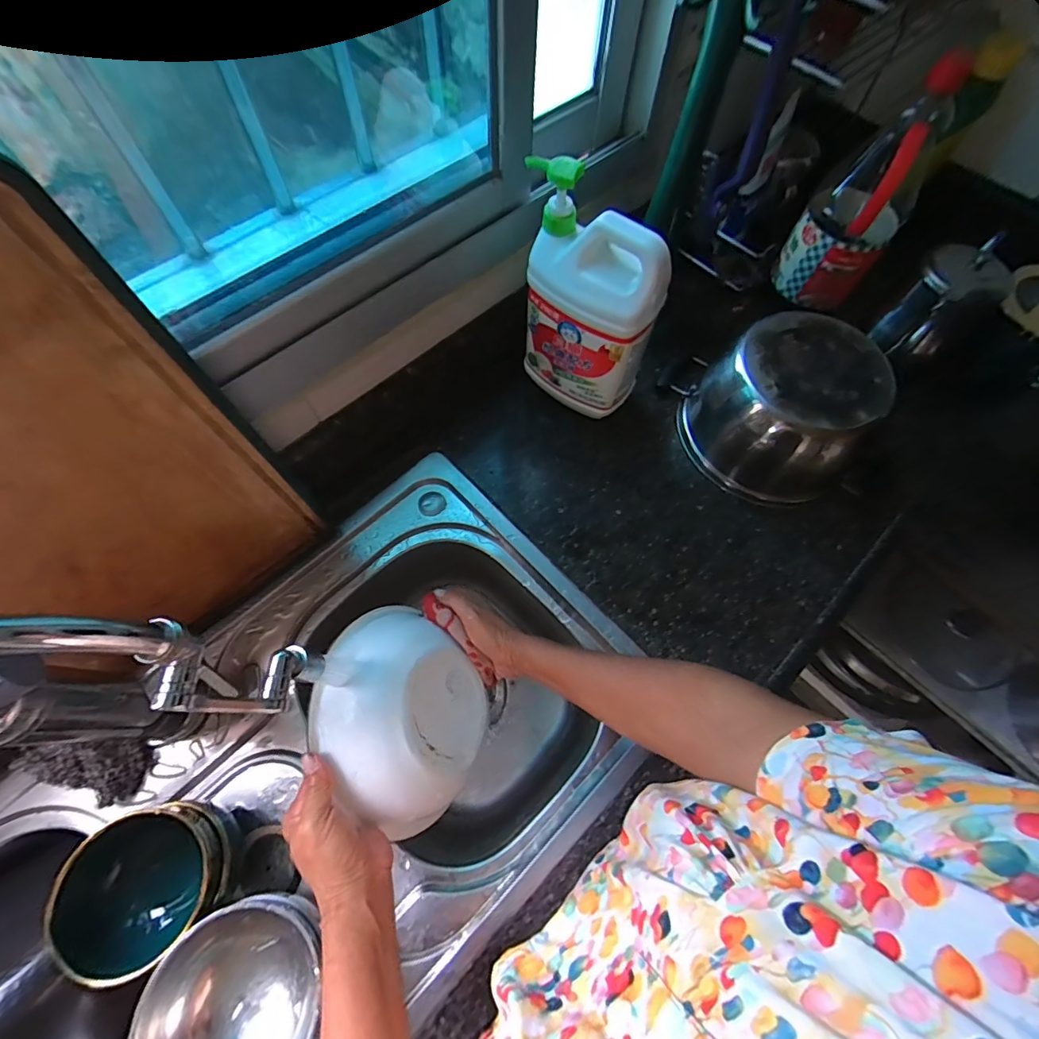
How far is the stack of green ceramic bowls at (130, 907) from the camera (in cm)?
39.8
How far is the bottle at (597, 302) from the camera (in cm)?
54.3
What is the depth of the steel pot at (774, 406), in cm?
57.4
